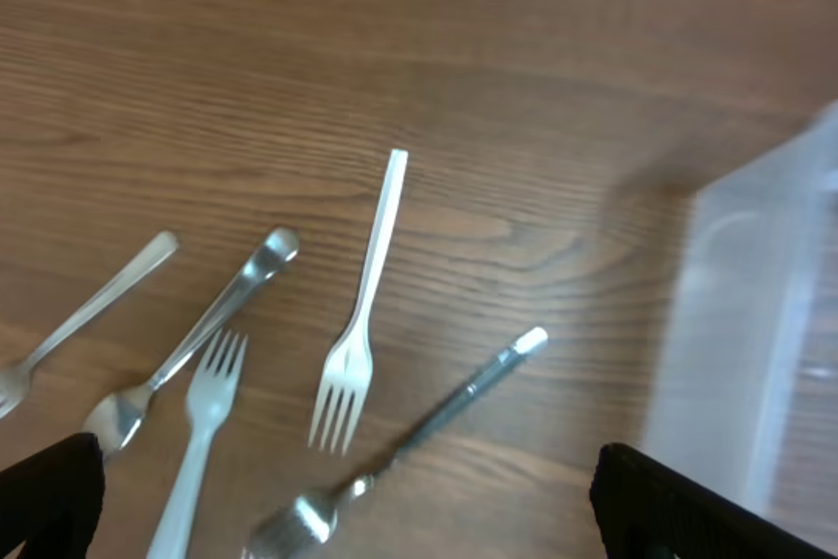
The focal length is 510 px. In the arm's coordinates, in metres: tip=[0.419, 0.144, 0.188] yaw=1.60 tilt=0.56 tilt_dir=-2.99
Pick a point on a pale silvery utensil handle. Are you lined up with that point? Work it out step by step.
Pale silvery utensil handle: pixel (160, 247)
Going straight down, the gripper lands at: (372, 373)
Offset right in the picture: about -0.125 m
Offset up in the picture: about 0.070 m
Picture right, in the arm's axes = (cos(yaw), sin(yaw)) = (cos(1.60), sin(1.60)) = (-0.029, 1.000)
Picture up, in the arm's axes = (-sin(yaw), cos(yaw)) = (-1.000, -0.029)
Move = offset right * picture right + offset up * picture up = -0.125 * (-0.029, 1.000) + 0.070 * (-1.000, -0.029) = (-0.066, -0.127) m
New position = tip + move = (0.419, 0.144) + (-0.066, -0.127) = (0.353, 0.017) m
Distance to move = sqrt((-0.066)^2 + (-0.127)^2) = 0.143 m
Lined up (within 0.02 m)? 0.143 >= 0.02, so no
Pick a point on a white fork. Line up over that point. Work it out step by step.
White fork: pixel (346, 373)
Going straight down, the gripper lands at: (372, 373)
Offset right in the picture: about -0.014 m
Offset up in the picture: about -0.001 m
Picture right, in the arm's axes = (cos(yaw), sin(yaw)) = (cos(1.60), sin(1.60)) = (-0.029, 1.000)
Picture up, in the arm's axes = (-sin(yaw), cos(yaw)) = (-1.000, -0.029)
Move = offset right * picture right + offset up * picture up = -0.014 * (-0.029, 1.000) + (-0.001) * (-1.000, -0.029) = (0.001, -0.014) m
New position = tip + move = (0.419, 0.144) + (0.001, -0.014) = (0.420, 0.130) m
Distance to move = sqrt(0.001^2 + (-0.014)^2) = 0.014 m
Lined up already (within 0.02 m)? 0.014 < 0.02, so yes
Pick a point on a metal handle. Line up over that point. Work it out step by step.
Metal handle: pixel (275, 253)
Going straight down, the gripper lands at: (372, 373)
Offset right in the picture: about -0.056 m
Offset up in the picture: about 0.067 m
Picture right, in the arm's axes = (cos(yaw), sin(yaw)) = (cos(1.60), sin(1.60)) = (-0.029, 1.000)
Picture up, in the arm's axes = (-sin(yaw), cos(yaw)) = (-1.000, -0.029)
Move = offset right * picture right + offset up * picture up = -0.056 * (-0.029, 1.000) + 0.067 * (-1.000, -0.029) = (-0.065, -0.058) m
New position = tip + move = (0.419, 0.144) + (-0.065, -0.058) = (0.354, 0.086) m
Distance to move = sqrt((-0.065)^2 + (-0.058)^2) = 0.087 m
Lined up already (within 0.02 m)? 0.087 >= 0.02, so no
